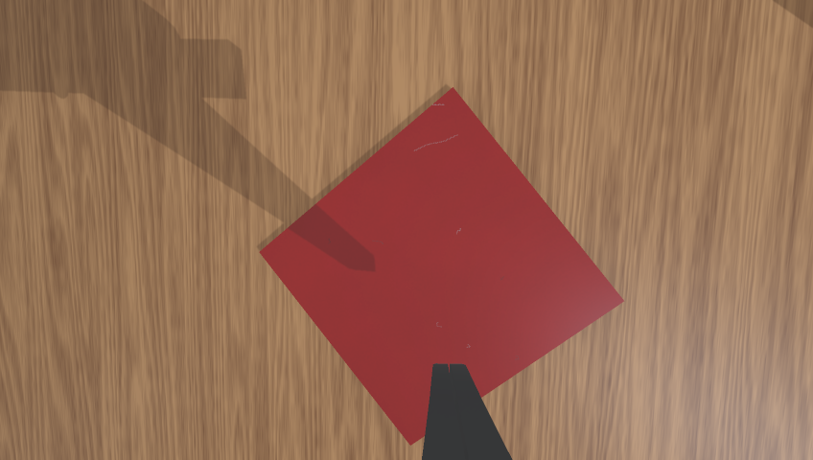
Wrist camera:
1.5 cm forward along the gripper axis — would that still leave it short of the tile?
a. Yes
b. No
a
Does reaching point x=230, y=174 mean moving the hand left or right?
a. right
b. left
b
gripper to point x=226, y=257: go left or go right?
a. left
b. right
a
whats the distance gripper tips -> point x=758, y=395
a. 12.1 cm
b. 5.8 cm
a
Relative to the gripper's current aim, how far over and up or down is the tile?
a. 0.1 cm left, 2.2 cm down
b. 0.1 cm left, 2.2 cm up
b
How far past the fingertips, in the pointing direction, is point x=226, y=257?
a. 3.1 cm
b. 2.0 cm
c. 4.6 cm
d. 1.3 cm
c
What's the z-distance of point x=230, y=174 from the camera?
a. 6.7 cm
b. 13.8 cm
b
